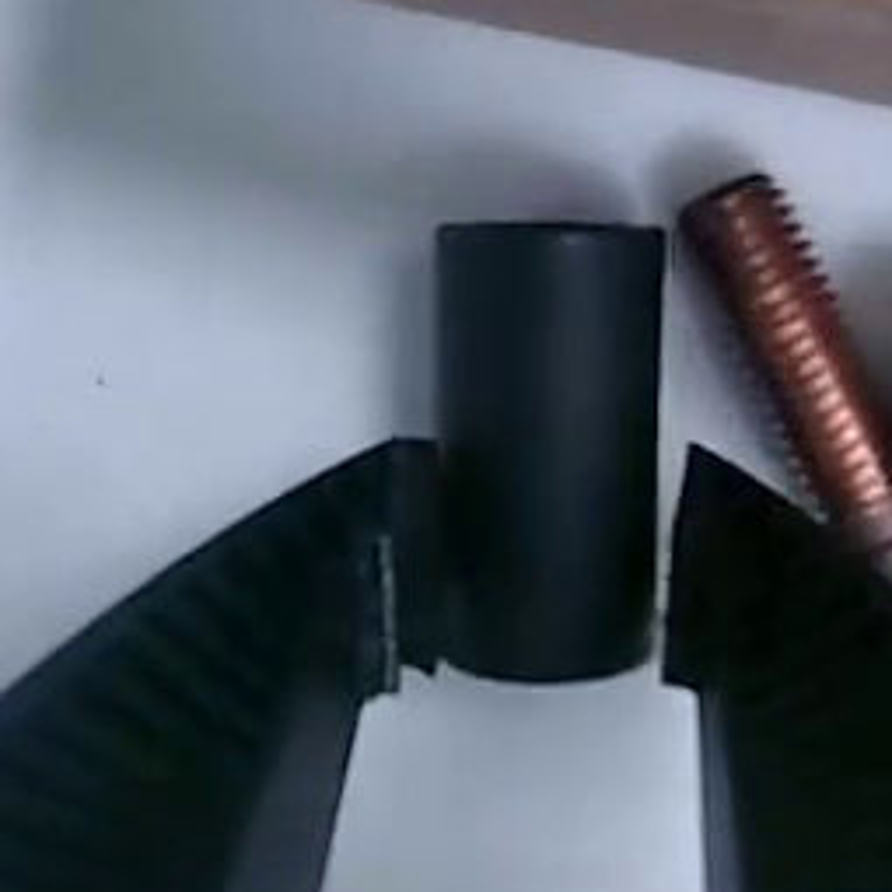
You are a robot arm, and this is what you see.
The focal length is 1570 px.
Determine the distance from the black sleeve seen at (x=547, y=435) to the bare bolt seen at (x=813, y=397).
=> 2.3 centimetres.
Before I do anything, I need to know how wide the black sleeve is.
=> 1.9 centimetres.
